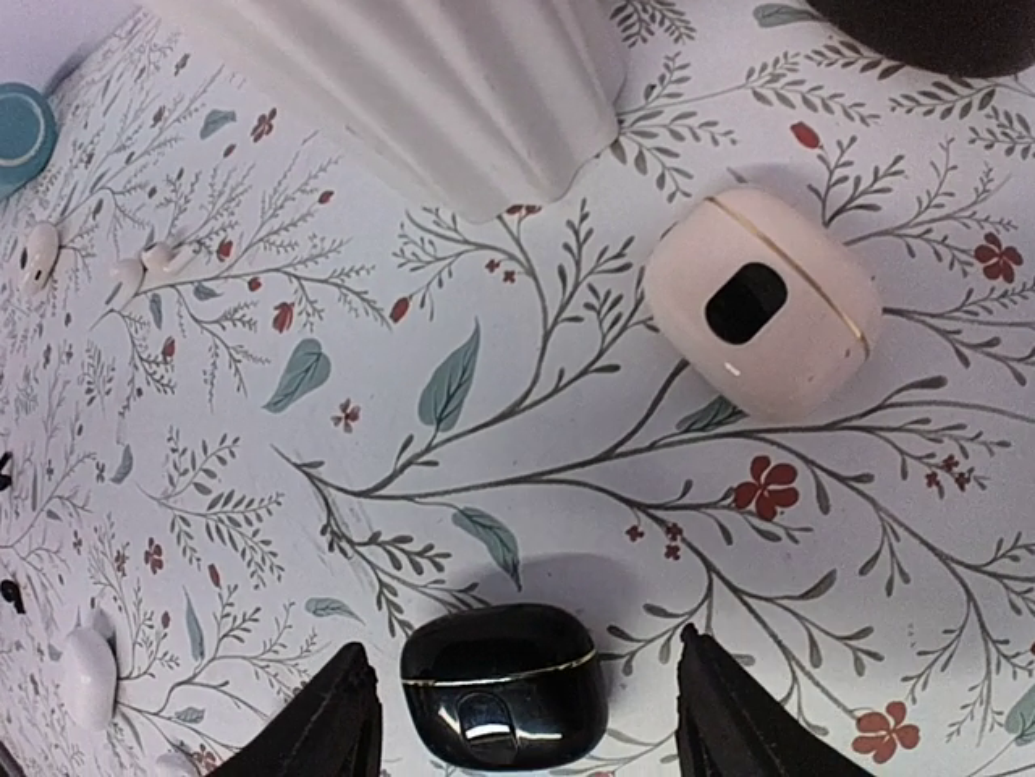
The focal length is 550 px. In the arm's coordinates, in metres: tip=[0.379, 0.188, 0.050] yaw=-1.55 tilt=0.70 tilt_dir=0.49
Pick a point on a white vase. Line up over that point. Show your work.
White vase: at (476, 101)
Where the gripper would land: (568, 631)
Offset right in the image ≈ -0.005 m
Offset up in the image ≈ 0.113 m
Image right, in the arm's axes = (cos(yaw), sin(yaw)) = (cos(-1.55), sin(-1.55)) = (0.021, -1.000)
Image up, in the arm's axes = (-sin(yaw), cos(yaw)) = (1.000, 0.021)
Move = offset right × image right + offset up × image up = -0.005 × (0.021, -1.000) + 0.113 × (1.000, 0.021) = (0.113, 0.007) m
New position = tip + move = (0.379, 0.188) + (0.113, 0.007) = (0.492, 0.195) m
Distance to move = √(0.113² + 0.007²) = 0.113 m
Already lined up (within 0.02 m)? 0.113 ≥ 0.02, so no
